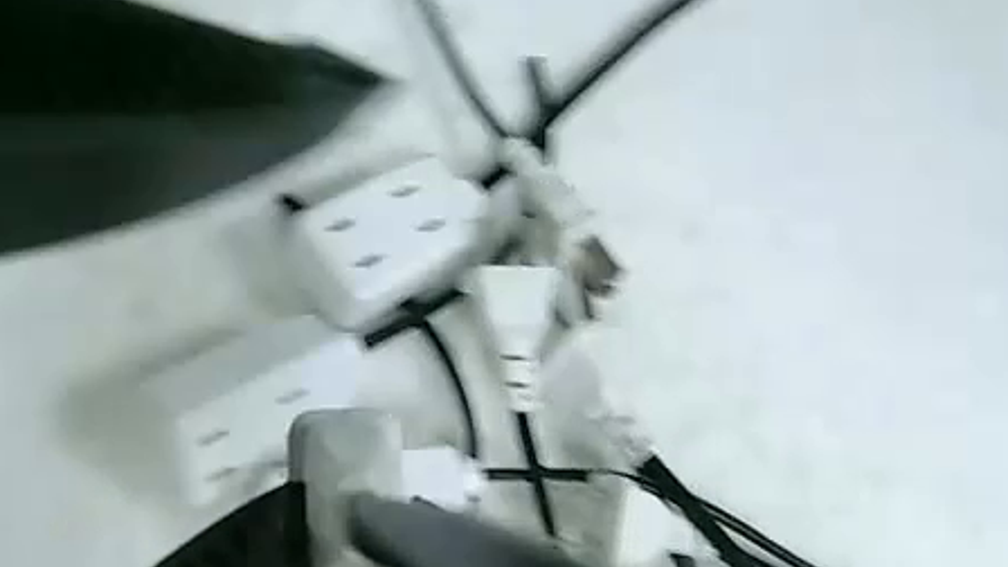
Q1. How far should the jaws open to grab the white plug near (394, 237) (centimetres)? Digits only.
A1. 3.2

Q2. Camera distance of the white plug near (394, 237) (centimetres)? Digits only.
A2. 27.1

